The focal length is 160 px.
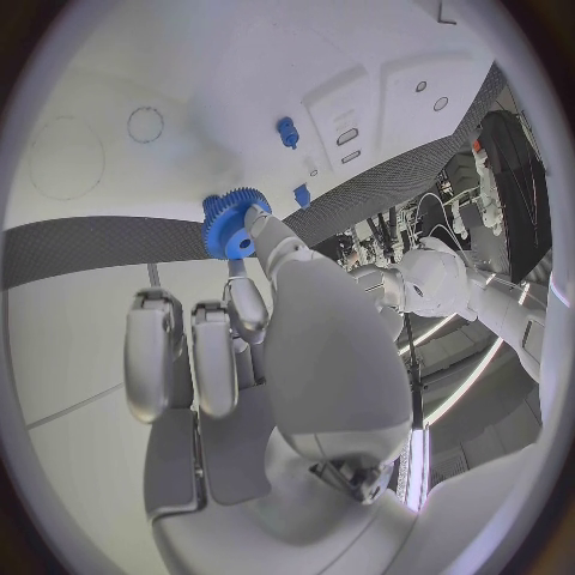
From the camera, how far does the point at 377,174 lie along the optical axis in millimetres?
235

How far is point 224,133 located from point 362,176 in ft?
0.77

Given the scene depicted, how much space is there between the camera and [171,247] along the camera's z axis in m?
0.22

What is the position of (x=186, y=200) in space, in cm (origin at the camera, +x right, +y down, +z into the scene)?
(-10.1, -7.4, 14.4)

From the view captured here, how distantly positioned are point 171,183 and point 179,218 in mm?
60

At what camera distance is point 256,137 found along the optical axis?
0.11 meters

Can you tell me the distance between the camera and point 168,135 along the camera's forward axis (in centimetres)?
7.4

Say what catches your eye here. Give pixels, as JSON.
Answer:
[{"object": "gear", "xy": [229, 224]}, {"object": "board", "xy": [216, 61]}]

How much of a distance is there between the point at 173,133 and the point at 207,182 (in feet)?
0.20

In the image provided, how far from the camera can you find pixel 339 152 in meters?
0.15

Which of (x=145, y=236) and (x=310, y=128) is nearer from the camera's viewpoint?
(x=310, y=128)

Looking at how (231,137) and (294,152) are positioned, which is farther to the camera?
(294,152)

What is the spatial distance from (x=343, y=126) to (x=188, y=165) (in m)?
0.14

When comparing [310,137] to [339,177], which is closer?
[310,137]

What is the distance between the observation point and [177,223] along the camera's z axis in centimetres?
17.5

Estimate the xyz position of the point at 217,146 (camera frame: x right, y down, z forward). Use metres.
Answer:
(-0.051, -0.090, 0.104)

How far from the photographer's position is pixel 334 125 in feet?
0.37

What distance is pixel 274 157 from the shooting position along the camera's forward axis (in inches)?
5.59
